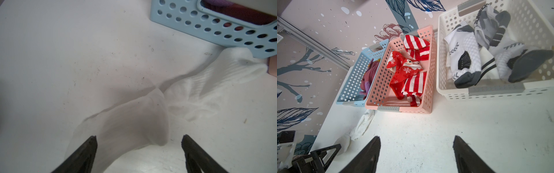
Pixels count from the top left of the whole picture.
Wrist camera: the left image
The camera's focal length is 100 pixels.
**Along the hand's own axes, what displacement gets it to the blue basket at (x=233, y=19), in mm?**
113 millimetres to the right / 100 millimetres up / 72 millimetres forward

